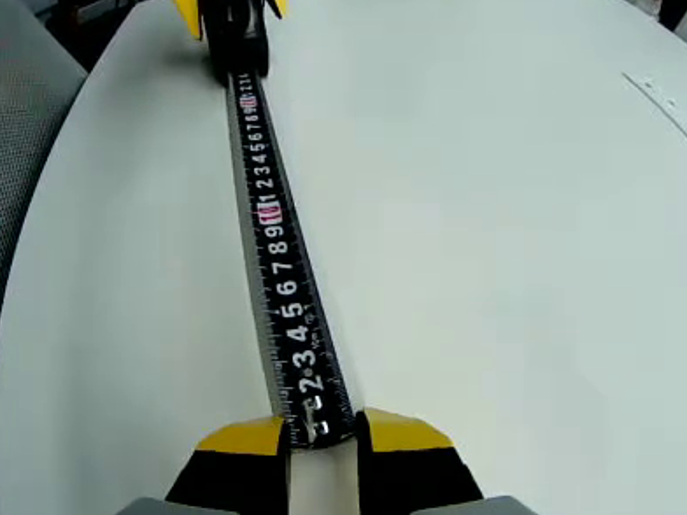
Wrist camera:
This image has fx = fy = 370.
**Question:** Which is nearer to the camera, would you say: the surface at [332, 34] or the surface at [428, 410]?
**Answer:** surface at [428, 410]

**Question:** Report the depth value at the surface at [88, 377]. [inches] Just the number.
**Answer:** 5.2

**Question:** How far is the surface at [102, 135] from me, looking through this camera (inches)? Just the number.
**Answer:** 9.0

**Question:** Of the surface at [230, 416] and the surface at [179, 321], which is a longer way from the camera?
**Answer:** surface at [179, 321]

